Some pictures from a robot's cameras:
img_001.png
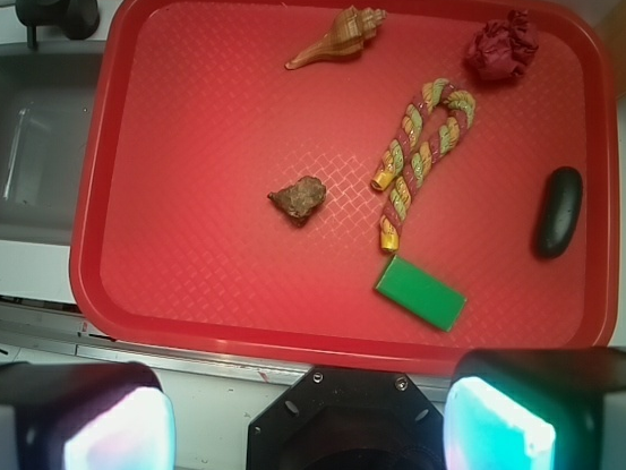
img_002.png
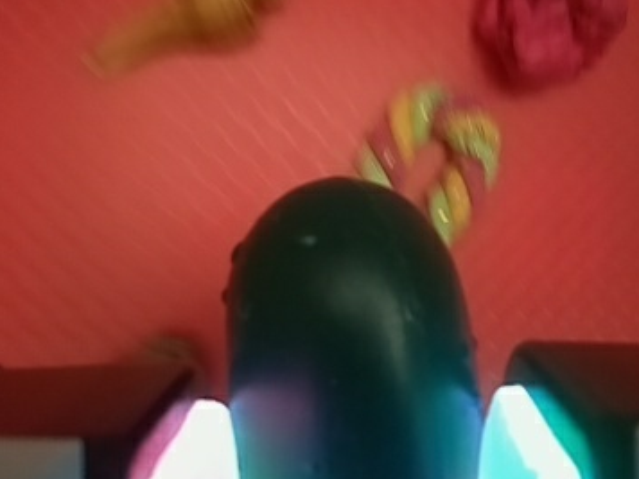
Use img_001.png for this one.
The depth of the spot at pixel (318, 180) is 27.3 cm.
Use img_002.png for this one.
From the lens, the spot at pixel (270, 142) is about 21.1 cm away.
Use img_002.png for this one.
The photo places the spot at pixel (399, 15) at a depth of 21.3 cm.
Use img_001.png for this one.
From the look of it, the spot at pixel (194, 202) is 28.4 cm from the camera.
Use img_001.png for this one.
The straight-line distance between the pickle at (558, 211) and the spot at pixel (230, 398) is 27.7 cm.
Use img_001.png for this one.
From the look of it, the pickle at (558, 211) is 26.7 cm from the camera.
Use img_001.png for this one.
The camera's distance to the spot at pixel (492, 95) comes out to 29.6 cm.
